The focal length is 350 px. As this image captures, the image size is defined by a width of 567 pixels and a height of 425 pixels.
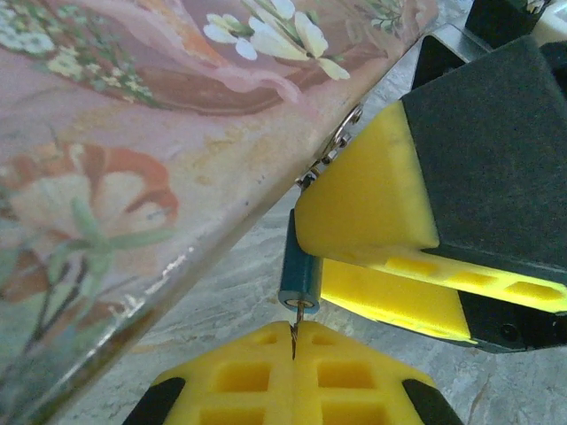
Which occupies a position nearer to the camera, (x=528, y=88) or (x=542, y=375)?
(x=528, y=88)

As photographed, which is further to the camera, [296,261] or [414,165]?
[296,261]

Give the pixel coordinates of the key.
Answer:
[299,319]

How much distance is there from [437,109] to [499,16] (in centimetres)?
9.1

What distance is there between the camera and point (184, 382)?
63 millimetres

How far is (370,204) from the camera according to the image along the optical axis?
73 millimetres

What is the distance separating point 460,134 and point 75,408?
0.121 meters

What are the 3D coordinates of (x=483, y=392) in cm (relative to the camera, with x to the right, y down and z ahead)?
(10.6, 9.8, 18.7)

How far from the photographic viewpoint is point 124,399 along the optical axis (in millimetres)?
105

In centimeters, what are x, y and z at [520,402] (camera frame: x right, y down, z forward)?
(13.5, 11.0, 19.9)

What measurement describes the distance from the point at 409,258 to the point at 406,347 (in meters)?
0.124

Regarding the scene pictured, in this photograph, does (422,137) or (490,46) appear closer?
(422,137)

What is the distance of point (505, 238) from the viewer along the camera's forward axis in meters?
0.056

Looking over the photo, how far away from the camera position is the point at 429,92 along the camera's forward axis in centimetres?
7.0

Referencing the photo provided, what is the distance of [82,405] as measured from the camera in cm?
10.0

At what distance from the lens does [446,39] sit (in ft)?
0.449

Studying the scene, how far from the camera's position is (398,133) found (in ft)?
0.230
